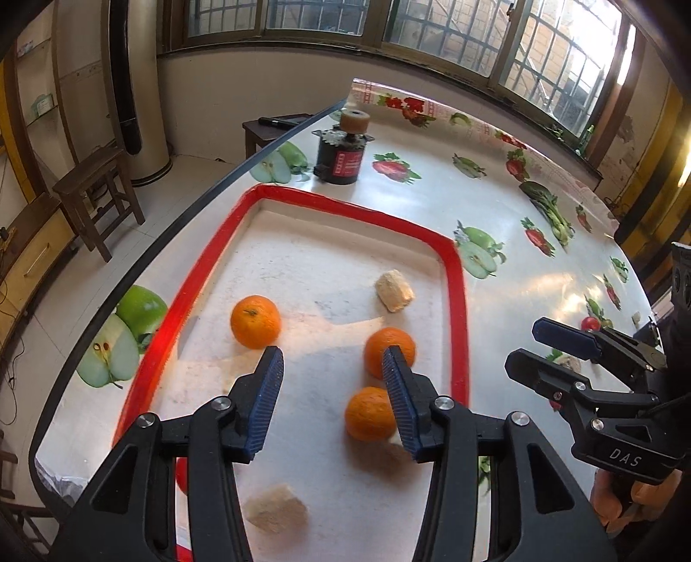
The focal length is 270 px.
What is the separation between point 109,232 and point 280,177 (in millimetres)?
1306

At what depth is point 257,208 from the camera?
249mm

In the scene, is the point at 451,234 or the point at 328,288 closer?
the point at 328,288

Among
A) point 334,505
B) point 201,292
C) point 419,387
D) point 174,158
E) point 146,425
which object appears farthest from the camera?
point 174,158

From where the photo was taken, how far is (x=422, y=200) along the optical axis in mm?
324

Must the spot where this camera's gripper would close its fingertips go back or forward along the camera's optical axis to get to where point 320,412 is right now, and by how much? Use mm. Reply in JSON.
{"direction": "forward", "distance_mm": 28}

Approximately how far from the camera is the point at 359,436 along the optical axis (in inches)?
5.43

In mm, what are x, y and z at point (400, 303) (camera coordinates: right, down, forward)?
(52, 15, 198)

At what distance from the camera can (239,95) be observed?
47.43 inches

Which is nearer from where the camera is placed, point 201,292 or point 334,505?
point 334,505

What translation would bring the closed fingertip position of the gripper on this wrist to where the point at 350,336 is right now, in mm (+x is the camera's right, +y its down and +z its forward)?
(14, 5, 64)

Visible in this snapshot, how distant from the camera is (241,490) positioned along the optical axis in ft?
0.39

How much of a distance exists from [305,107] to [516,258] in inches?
52.94

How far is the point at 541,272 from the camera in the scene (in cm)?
29.0

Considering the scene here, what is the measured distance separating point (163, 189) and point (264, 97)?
86.3 cm

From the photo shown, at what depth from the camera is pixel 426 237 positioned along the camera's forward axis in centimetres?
24.4

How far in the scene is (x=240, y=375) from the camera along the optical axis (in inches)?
6.44

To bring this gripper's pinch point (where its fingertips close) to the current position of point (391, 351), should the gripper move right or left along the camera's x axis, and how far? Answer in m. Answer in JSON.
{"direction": "right", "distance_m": 0.026}

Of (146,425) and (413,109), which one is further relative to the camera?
(413,109)

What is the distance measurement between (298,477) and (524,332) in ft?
0.83

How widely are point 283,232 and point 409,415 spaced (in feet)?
0.67

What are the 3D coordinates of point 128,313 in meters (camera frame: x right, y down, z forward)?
(-0.151, 0.022, 0.155)

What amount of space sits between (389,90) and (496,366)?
48.2 cm

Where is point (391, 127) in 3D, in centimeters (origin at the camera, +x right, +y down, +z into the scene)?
(12.5, -32.3, 47.5)

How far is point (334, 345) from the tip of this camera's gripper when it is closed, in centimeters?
5.8

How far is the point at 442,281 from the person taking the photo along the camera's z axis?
240 millimetres

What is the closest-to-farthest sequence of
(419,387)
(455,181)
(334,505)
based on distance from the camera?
(419,387)
(334,505)
(455,181)
